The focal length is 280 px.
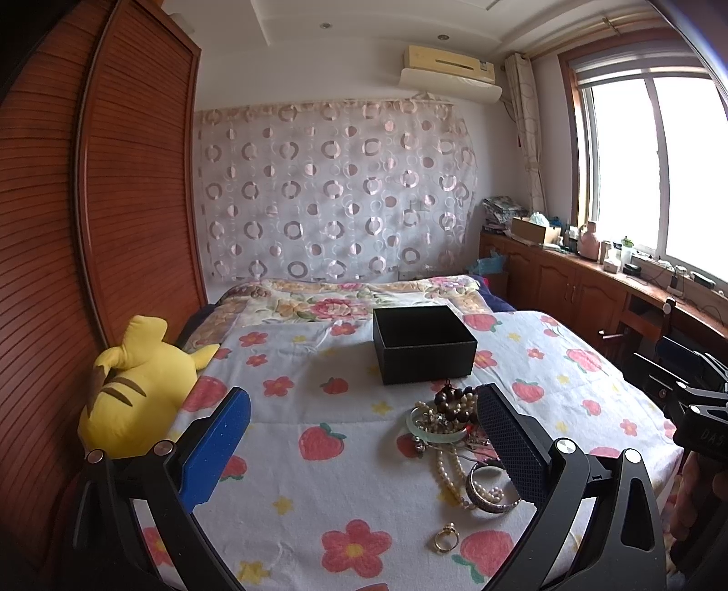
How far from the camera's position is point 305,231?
2112 mm

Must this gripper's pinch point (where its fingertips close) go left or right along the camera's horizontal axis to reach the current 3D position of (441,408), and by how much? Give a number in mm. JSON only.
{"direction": "right", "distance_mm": 86}

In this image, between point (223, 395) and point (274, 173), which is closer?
point (223, 395)

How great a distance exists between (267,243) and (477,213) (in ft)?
5.872

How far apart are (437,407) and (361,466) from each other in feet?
0.346

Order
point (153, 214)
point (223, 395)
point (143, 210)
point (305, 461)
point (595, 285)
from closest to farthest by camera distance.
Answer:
1. point (305, 461)
2. point (223, 395)
3. point (143, 210)
4. point (153, 214)
5. point (595, 285)

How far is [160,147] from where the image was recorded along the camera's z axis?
29.63 inches

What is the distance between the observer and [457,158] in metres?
1.994

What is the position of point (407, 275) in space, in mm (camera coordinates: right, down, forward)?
(374, -284, 2349)

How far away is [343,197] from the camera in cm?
205.0

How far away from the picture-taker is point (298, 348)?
0.452 meters

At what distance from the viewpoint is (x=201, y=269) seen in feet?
4.158

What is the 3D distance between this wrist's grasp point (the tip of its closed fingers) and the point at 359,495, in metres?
0.155

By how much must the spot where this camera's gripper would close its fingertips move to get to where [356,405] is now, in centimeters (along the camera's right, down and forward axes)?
(-0.8, 8.2, 19.6)

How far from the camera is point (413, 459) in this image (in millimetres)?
248

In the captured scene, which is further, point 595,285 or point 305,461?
point 595,285

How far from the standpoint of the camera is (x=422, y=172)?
6.643ft

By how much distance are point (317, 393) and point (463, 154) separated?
233.9 centimetres

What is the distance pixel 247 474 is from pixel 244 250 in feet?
7.074

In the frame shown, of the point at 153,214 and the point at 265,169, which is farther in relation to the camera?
the point at 265,169

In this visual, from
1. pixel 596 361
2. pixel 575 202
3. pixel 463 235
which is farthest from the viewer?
pixel 463 235

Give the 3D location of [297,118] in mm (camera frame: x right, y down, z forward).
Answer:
(-510, -1471, 1757)

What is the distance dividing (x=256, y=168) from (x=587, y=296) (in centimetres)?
240.5

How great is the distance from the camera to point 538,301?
1615mm

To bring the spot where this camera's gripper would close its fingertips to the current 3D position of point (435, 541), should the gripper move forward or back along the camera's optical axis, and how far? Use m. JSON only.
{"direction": "forward", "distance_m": 0.030}

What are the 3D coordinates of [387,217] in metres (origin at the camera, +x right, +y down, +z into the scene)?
(0.197, -0.730, 2.156)

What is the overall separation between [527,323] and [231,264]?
7.203 feet
